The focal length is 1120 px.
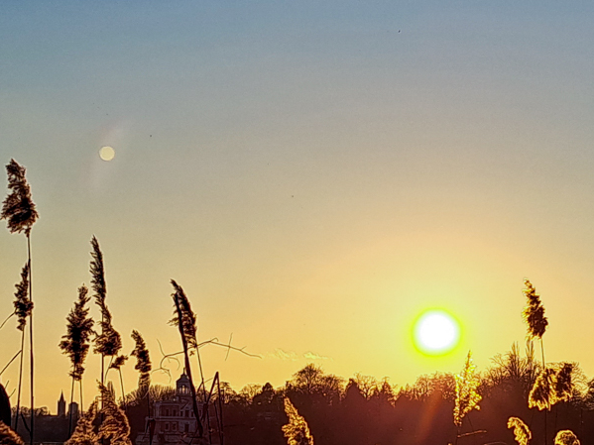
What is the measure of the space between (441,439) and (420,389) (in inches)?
831

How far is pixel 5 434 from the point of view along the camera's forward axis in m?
3.07

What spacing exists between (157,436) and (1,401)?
120 cm

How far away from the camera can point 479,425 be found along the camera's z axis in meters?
44.5

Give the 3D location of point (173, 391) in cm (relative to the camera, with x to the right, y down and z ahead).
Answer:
(-51, 70, 455)

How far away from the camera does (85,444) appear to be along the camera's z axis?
4006mm

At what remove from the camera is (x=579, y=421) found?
878cm

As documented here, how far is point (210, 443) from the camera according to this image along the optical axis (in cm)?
356

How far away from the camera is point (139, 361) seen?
493cm

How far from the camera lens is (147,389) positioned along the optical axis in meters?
5.20

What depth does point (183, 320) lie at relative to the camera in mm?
3595

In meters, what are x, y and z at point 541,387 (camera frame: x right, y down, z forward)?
(1.08, 0.73, 4.95)

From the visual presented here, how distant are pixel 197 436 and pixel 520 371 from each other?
302cm

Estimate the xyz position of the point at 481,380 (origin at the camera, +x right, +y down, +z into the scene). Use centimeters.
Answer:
(82, 71, 501)

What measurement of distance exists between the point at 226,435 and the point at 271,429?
48731 mm

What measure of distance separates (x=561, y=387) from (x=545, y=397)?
0.27 ft

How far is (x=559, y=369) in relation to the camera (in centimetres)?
495
